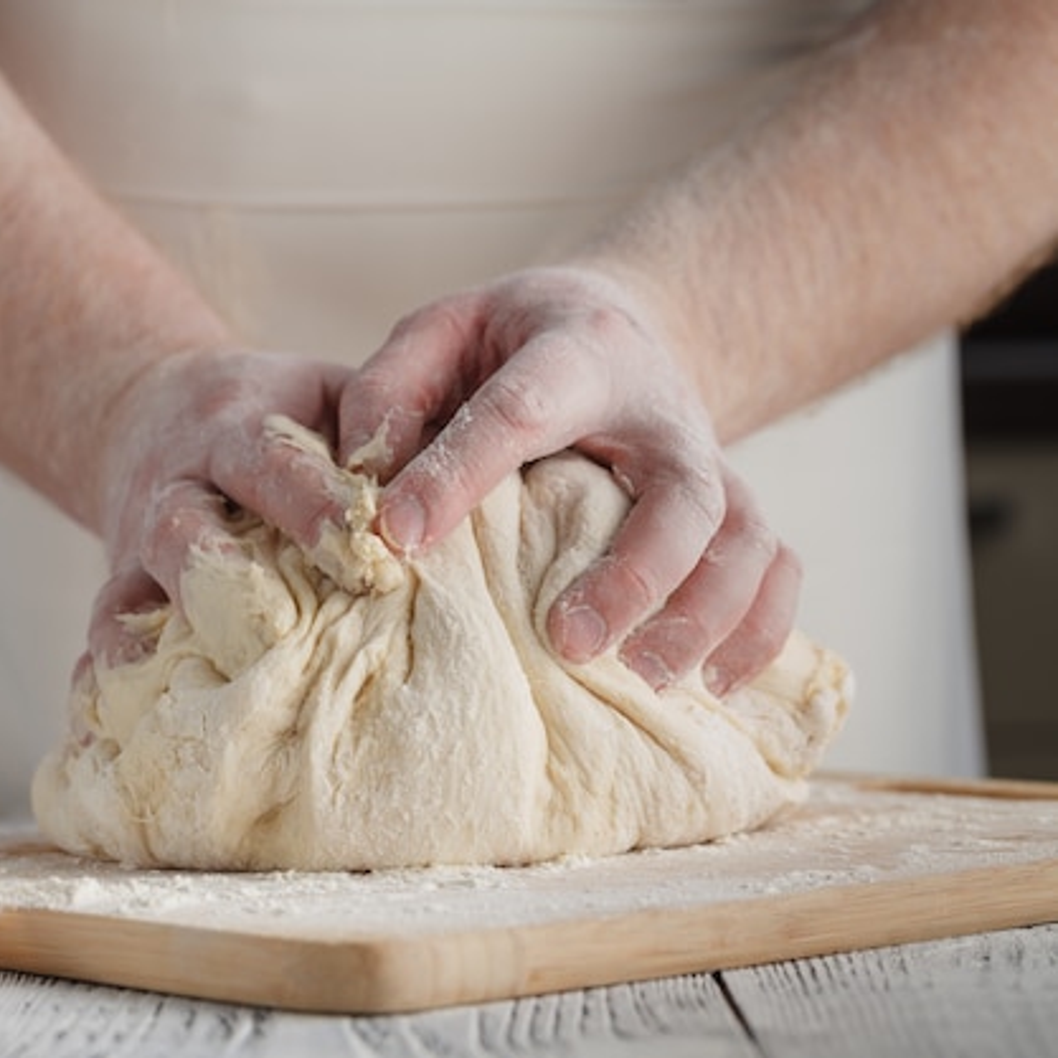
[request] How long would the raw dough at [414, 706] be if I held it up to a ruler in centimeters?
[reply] Roughly 22.0 cm at its longest.
